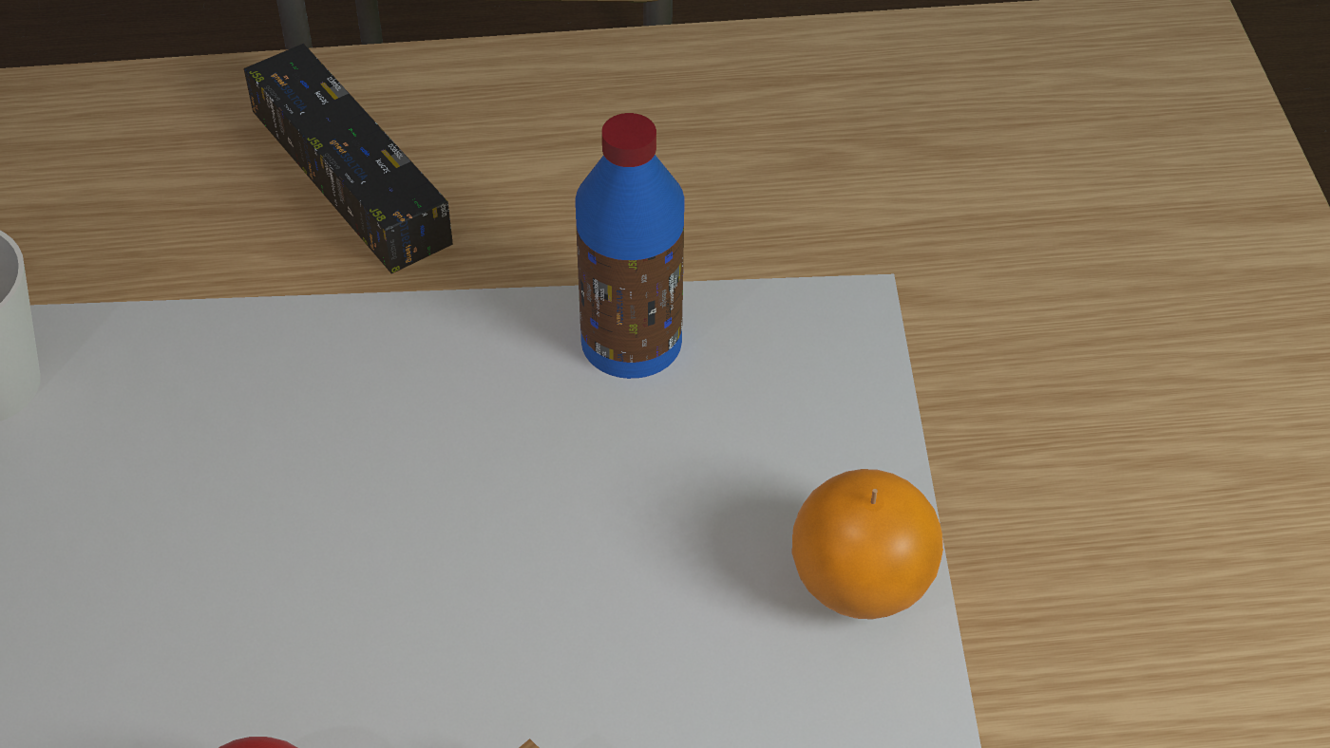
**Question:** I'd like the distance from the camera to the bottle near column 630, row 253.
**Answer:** approximately 1069 millimetres

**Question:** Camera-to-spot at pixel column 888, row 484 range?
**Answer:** approximately 1008 millimetres

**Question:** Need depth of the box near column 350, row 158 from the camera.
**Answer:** approximately 1219 millimetres

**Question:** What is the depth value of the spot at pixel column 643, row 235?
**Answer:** approximately 1060 millimetres

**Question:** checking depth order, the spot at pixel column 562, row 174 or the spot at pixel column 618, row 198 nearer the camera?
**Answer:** the spot at pixel column 618, row 198

